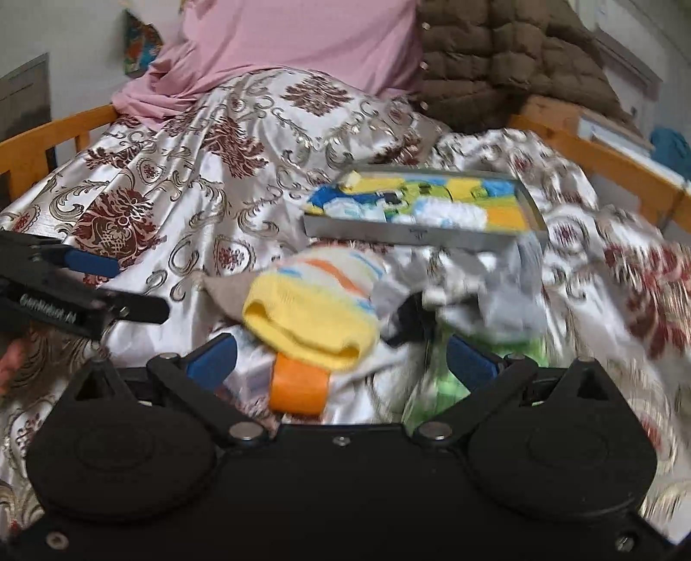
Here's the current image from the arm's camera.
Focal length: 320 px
Where along the depth axis is the surface at (x=347, y=68), counting from the camera in m? Number only.
=> 0.972
What's the depth to the surface at (x=346, y=361) in m? Number only.
=> 0.289
Of the two, the surface at (x=500, y=518) and the surface at (x=363, y=77), which one is farther back?
=> surface at (x=363, y=77)
